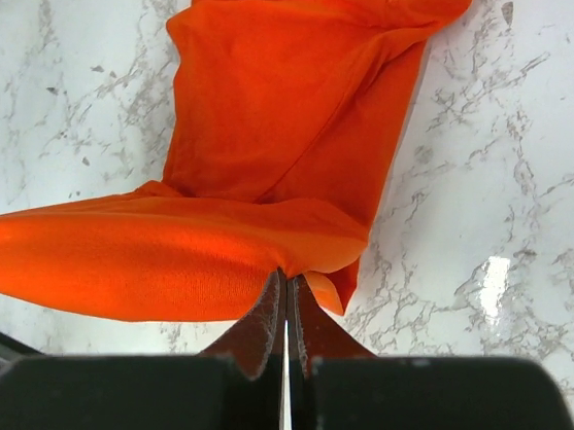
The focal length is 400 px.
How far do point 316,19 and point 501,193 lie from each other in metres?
0.179

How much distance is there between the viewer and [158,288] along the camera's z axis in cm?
16.2

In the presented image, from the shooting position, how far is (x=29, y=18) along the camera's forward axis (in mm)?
433

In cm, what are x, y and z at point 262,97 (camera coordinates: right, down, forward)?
(-1.9, -9.1, 31.3)

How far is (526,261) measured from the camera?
265 mm

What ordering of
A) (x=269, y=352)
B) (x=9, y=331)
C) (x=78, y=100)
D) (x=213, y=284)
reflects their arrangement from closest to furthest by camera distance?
(x=269, y=352) → (x=213, y=284) → (x=78, y=100) → (x=9, y=331)

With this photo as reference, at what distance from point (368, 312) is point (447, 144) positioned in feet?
0.446

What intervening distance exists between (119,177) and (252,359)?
14.23 inches

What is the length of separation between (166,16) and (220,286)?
0.308 metres

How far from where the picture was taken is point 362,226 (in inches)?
11.46

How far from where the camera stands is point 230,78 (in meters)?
0.321

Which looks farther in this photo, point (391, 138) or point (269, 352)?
point (391, 138)

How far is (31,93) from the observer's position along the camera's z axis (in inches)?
17.14

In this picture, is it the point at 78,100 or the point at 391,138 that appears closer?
the point at 391,138

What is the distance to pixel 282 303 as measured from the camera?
0.111 metres

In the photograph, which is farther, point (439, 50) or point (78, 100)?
point (78, 100)

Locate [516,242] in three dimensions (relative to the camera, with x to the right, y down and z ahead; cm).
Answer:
(15.5, 1.8, 26.7)

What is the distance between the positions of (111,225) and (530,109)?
0.263 meters

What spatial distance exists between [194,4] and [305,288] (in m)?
0.292

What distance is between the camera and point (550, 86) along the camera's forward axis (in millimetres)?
258

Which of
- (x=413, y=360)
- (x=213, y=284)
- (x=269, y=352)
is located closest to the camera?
(x=413, y=360)

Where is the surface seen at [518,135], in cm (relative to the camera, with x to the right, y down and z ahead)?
(15.5, -5.3, 26.6)

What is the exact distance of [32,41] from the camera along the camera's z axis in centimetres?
43.3
